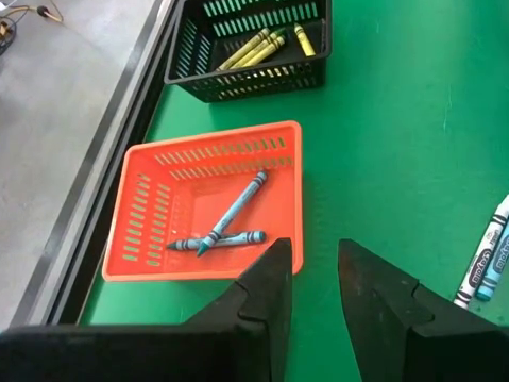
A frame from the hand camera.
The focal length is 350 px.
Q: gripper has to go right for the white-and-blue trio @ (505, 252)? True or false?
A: true
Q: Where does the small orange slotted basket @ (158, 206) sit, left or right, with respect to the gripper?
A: left
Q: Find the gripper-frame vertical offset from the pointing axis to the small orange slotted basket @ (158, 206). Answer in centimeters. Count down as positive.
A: 6.2
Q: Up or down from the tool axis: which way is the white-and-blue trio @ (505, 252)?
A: down
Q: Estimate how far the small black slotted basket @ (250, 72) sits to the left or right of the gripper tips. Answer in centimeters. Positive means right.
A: -4.2
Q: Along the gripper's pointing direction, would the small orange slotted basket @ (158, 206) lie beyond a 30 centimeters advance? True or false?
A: false
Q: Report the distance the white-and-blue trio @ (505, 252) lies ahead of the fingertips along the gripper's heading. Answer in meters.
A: 0.106
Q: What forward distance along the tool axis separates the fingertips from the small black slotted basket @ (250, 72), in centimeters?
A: 22.8
